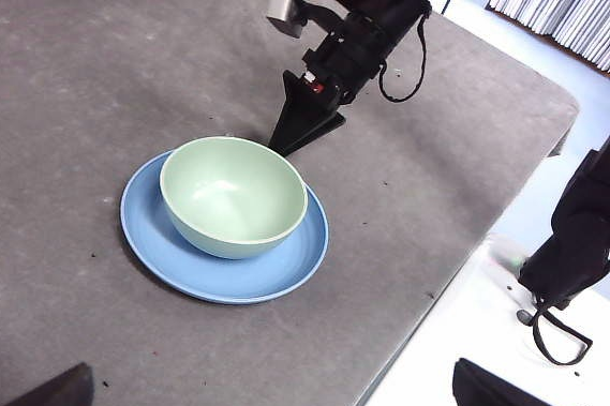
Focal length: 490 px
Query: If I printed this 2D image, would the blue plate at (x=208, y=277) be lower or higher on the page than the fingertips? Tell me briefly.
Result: The blue plate at (x=208, y=277) is higher in the 2D image.
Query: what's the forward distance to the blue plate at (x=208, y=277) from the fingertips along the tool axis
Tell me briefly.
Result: Estimated 11.8 in.
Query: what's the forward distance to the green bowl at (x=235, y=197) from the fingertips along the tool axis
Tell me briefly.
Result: Estimated 15.3 in.
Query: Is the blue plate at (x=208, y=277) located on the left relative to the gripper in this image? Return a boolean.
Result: True
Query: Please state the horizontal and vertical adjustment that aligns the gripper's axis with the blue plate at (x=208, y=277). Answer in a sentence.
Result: It's 2.4 in left and 3.9 in down.
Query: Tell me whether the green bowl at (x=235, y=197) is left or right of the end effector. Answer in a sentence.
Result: It's left for the green bowl at (x=235, y=197).
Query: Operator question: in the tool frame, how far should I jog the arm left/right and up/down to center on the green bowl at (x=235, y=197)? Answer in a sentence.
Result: It's 1.7 in left and 1.8 in down in the gripper's frame.
